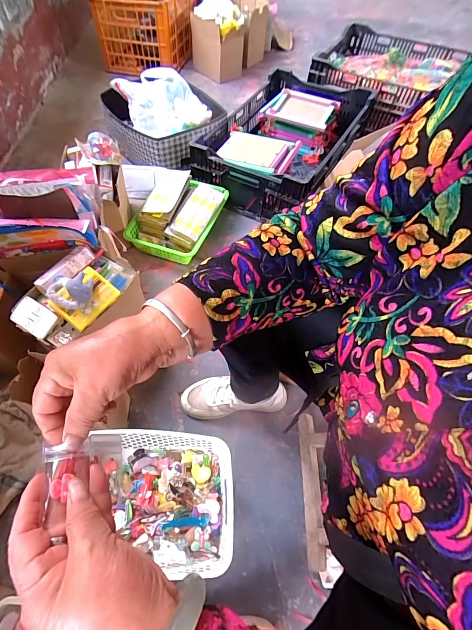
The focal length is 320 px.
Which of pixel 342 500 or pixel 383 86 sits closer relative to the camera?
pixel 342 500

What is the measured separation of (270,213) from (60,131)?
3.763 feet

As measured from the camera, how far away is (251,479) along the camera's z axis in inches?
27.34

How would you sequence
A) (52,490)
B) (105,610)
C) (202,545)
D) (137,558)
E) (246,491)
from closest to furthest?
(105,610) < (137,558) < (52,490) < (202,545) < (246,491)

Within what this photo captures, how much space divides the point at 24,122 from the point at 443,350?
1.892 metres

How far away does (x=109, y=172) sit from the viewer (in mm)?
902

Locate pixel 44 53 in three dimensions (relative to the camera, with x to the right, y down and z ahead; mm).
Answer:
(-1026, -1369, 1631)

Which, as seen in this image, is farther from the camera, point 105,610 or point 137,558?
point 137,558

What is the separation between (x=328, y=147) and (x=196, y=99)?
1.821 feet

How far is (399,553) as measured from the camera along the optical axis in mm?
219

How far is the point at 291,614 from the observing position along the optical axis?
58.0cm

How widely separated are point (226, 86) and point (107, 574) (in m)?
1.958

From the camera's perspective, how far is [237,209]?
114.6 centimetres

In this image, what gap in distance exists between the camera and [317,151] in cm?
130.9

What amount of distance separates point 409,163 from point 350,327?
0.420 ft

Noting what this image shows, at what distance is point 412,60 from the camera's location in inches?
56.83

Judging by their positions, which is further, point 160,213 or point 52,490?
point 160,213

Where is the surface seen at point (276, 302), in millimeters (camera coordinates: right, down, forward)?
(35, -11, 316)

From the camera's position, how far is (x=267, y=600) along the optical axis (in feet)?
1.933

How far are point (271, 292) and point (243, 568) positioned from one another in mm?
592

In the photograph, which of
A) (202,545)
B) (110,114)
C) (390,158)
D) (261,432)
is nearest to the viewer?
(390,158)

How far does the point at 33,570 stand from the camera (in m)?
0.169

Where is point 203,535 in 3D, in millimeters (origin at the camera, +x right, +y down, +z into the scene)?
(-59, 359, 508)
